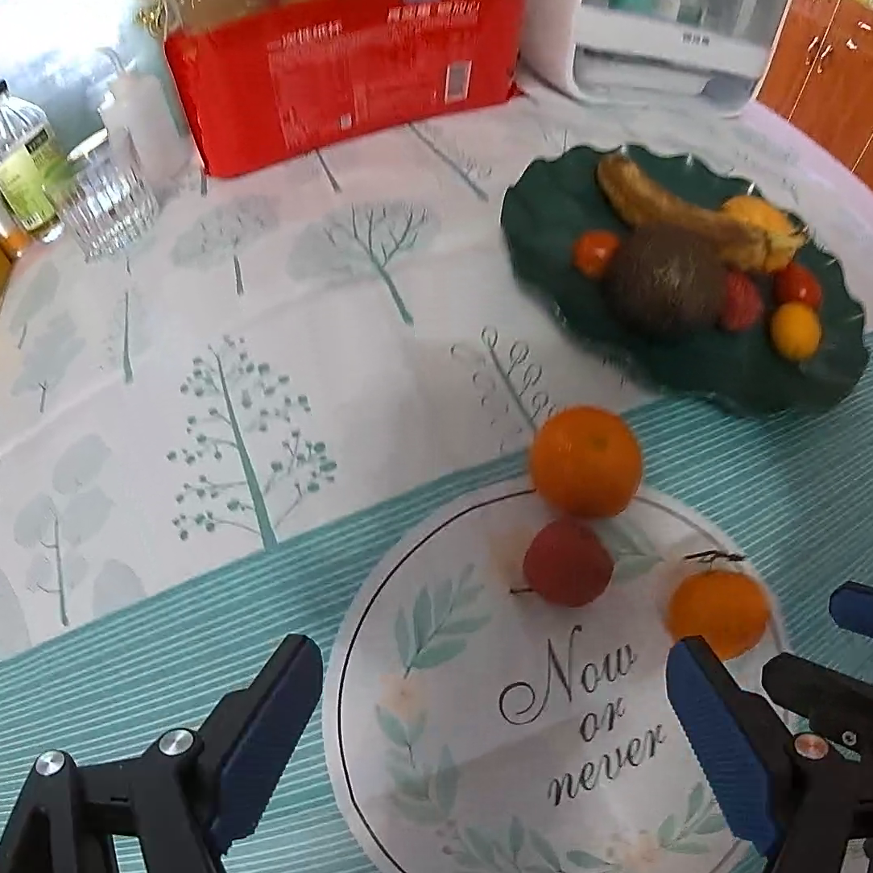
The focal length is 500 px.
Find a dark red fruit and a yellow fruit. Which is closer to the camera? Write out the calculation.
Dark red fruit: at (564, 566), depth ≈ 17.5 cm
Yellow fruit: at (793, 326), depth ≈ 22.4 cm
Depths: 17.5 < 22.4
Closer to the camera: dark red fruit
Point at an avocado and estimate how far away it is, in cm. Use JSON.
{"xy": [668, 279], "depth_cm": 19.7}
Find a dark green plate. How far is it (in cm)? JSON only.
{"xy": [556, 202], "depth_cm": 26.9}
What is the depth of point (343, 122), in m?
0.296
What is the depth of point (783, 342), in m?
0.231
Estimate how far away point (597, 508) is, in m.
0.187
